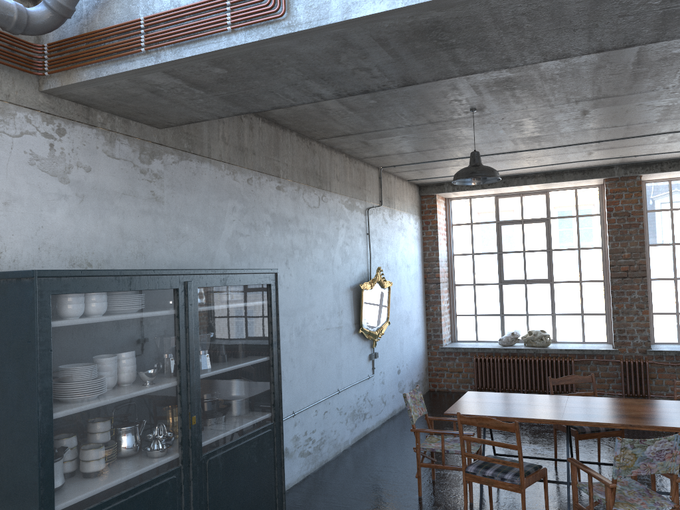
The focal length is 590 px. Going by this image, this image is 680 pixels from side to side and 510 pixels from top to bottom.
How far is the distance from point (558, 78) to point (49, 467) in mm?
4861

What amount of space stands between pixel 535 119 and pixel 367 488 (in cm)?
443

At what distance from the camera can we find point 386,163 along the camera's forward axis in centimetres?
892

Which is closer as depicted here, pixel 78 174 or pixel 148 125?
pixel 78 174

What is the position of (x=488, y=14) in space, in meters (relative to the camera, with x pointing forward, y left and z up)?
(2.80, -0.71, 1.14)

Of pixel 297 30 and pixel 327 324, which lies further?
pixel 327 324

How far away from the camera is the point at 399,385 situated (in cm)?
959

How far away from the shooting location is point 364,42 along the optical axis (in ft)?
10.1

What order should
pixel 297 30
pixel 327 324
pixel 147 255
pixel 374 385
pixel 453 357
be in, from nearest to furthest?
pixel 297 30, pixel 147 255, pixel 327 324, pixel 374 385, pixel 453 357

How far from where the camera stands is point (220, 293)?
4325 millimetres

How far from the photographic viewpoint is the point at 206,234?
5121mm

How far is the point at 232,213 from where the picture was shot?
551cm

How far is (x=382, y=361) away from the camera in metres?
8.92

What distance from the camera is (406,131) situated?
6981mm

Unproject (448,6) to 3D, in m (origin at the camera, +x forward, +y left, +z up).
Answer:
(2.70, -0.50, 1.14)

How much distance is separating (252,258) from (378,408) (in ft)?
12.9

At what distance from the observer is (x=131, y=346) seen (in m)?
3.49

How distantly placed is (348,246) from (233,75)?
4640mm

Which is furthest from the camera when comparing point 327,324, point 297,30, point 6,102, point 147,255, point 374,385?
point 374,385

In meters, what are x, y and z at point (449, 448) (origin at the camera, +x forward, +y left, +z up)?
(5.85, -1.09, -1.92)

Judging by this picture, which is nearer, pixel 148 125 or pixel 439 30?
pixel 439 30

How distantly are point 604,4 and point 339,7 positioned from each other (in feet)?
4.07

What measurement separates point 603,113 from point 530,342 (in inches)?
203
